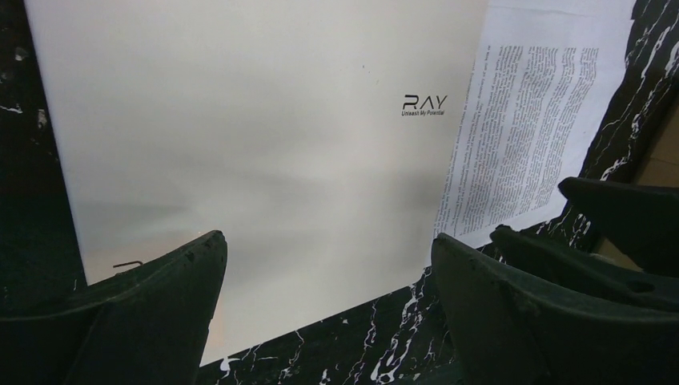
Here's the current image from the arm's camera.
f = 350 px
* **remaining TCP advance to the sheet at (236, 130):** 2.2in
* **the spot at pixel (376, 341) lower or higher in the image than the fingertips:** lower
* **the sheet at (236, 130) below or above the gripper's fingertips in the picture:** above
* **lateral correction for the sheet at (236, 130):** 1.8in left
